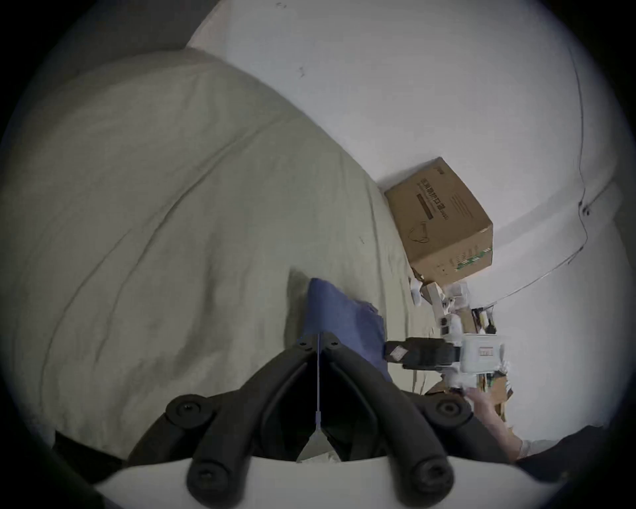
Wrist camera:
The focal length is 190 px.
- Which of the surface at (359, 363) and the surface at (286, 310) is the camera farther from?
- the surface at (286, 310)
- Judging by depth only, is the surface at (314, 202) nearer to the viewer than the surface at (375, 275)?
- yes
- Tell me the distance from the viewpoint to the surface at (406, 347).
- 23.7 centimeters
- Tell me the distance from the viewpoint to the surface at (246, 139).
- 34.1 centimeters
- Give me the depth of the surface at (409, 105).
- 71.8 centimeters
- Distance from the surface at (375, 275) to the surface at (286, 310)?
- 32.1 centimeters
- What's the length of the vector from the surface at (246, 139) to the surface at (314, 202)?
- 21.2 centimeters
